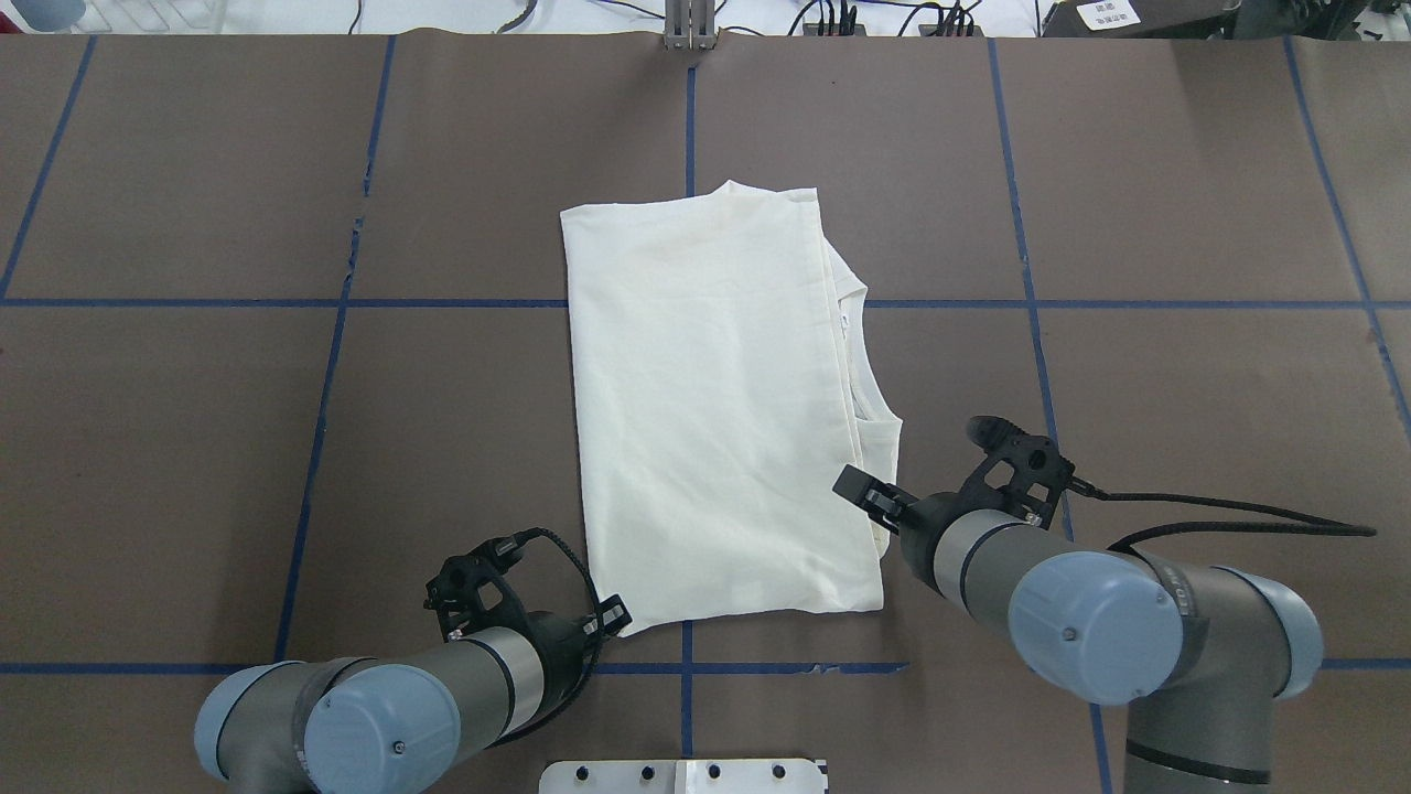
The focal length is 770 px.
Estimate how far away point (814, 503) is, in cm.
81.1
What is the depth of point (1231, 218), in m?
0.941
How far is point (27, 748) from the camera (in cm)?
71.6
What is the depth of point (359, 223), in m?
0.932
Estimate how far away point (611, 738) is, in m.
0.734
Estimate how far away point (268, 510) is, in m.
0.807
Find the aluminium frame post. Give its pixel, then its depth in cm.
(689, 24), 99.1 cm
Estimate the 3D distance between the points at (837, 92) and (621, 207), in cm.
34.2
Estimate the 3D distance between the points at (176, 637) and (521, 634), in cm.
43.7
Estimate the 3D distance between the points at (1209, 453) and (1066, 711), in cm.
33.0
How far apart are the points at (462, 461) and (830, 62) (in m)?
0.698
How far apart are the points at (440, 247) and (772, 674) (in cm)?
61.8
